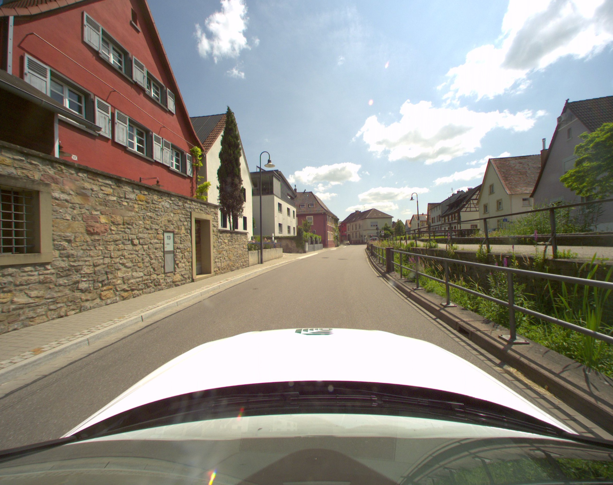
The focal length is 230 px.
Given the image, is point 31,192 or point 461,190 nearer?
point 31,192

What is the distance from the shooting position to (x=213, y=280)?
8026mm

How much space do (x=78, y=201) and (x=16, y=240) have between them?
1.09 m

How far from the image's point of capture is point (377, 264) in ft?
44.2

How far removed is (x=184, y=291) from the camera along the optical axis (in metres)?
6.49

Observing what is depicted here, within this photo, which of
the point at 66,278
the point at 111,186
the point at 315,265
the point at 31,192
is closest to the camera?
the point at 31,192

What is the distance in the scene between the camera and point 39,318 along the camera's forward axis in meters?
3.91

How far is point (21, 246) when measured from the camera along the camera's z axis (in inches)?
158

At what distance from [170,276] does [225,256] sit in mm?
3459

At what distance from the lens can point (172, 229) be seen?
23.4ft

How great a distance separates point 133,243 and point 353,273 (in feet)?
26.9

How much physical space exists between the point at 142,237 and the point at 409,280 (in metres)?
8.13

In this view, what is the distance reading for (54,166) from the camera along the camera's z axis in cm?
421

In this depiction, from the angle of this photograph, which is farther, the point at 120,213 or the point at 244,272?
the point at 244,272

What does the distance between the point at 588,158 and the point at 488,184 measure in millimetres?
30426

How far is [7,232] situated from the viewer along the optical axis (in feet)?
12.6

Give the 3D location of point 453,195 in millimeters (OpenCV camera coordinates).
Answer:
(36398, -11347, 58465)

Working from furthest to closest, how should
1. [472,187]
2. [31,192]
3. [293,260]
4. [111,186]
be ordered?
1. [472,187]
2. [293,260]
3. [111,186]
4. [31,192]

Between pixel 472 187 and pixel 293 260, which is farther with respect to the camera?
pixel 472 187

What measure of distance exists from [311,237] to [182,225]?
1022 inches

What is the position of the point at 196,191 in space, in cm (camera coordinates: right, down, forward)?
(-621, -264, 1244)

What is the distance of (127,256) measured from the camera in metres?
5.57

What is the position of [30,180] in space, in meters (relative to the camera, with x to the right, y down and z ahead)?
(-4.69, -1.00, 3.84)
